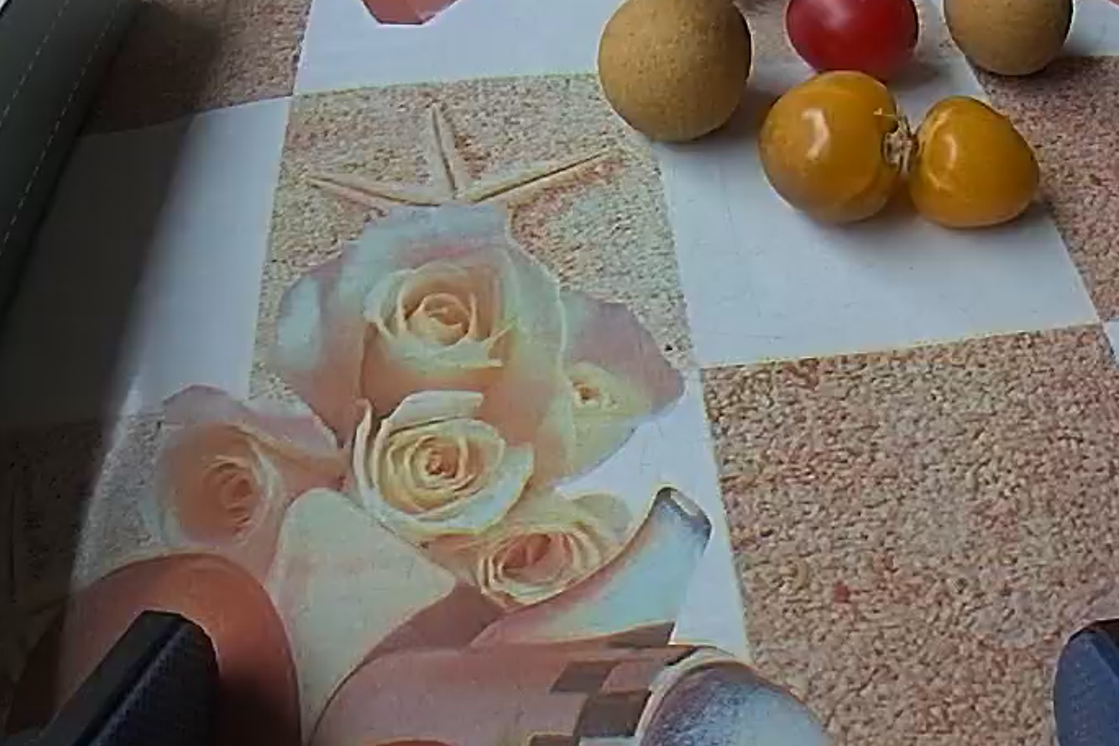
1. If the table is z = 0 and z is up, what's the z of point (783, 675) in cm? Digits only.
0.0
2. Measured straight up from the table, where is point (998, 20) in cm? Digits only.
1.6
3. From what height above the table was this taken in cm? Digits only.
11.4
